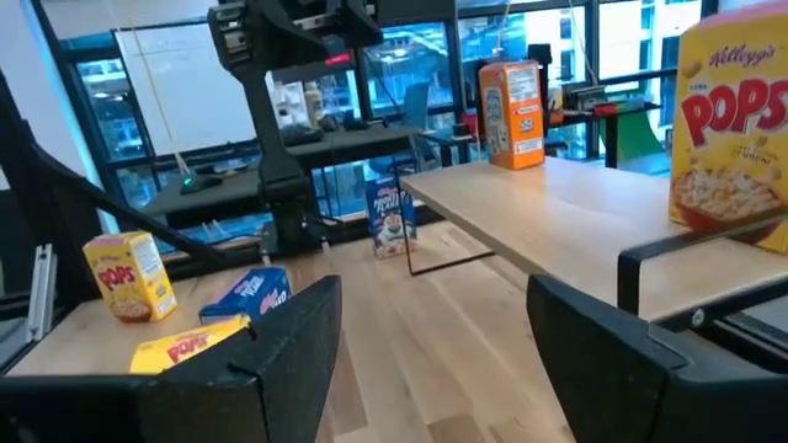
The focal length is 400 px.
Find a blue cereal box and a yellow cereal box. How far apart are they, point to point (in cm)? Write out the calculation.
Blue cereal box: at (259, 293), depth ~ 32.0 cm
Yellow cereal box: at (121, 254), depth ~ 52.5 cm
Offset across the image ~ 25.9 cm
Depth offset = 52.5 - 32.0 = 20.5 cm
Distance = sqrt(offset across the image**2 + depth offset**2) = sqrt(25.9**2 + 20.5**2) = 33.0 cm
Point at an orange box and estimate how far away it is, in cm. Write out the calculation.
Position in the image: (507, 79)
Opposite edges: (486, 118), (542, 112)
Span in the image = sqrt((542 - 486)**2 + (118 - 112)**2) = 56 px
Real span ~ 6.8 cm
Depth = focal length * real span / span in the image = 400 * 6.8 / 56 = 48.6 cm
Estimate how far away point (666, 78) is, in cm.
362.9
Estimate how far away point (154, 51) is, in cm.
304.8
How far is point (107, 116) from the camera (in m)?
3.214
